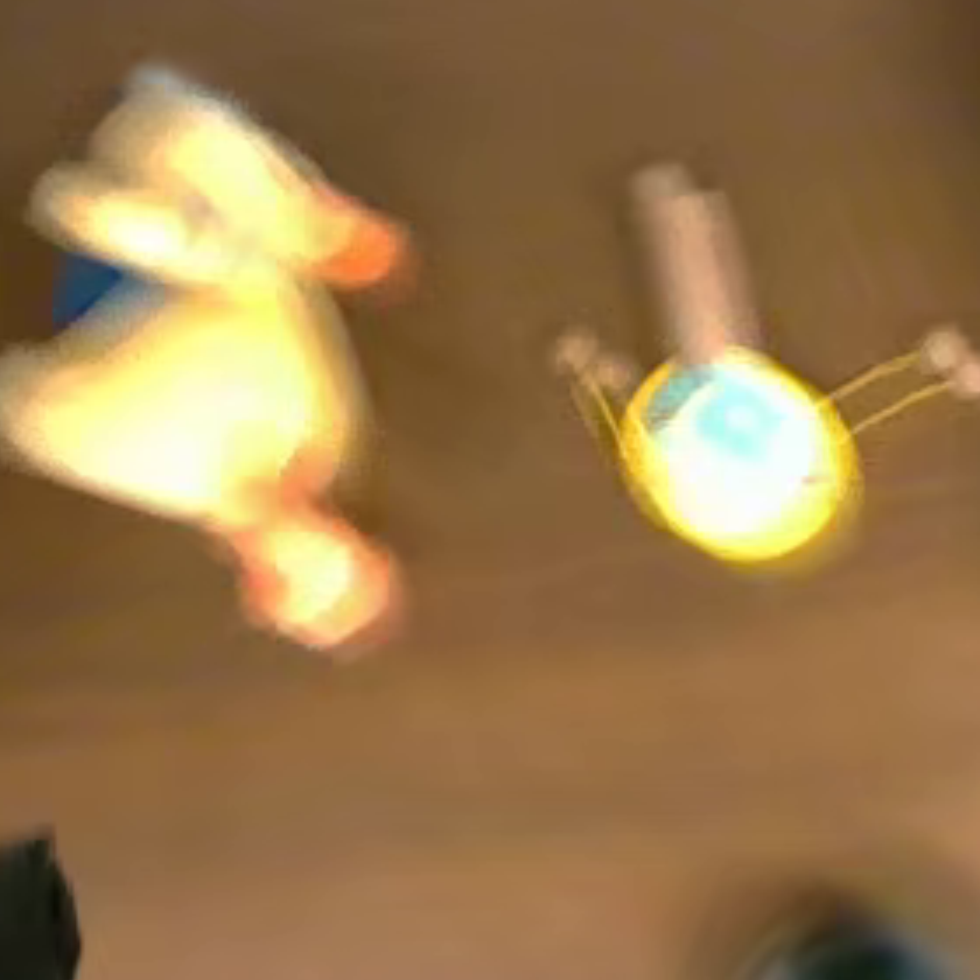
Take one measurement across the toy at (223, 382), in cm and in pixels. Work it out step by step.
Physical size ~ 10.2 cm
Edge pixels: (141, 507), (344, 200)
Size in the image = sqrt((344 - 141)**2 + (507 - 200)**2) = 368 px
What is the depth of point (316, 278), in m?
0.347
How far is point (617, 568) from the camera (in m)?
0.316
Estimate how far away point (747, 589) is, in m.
0.309
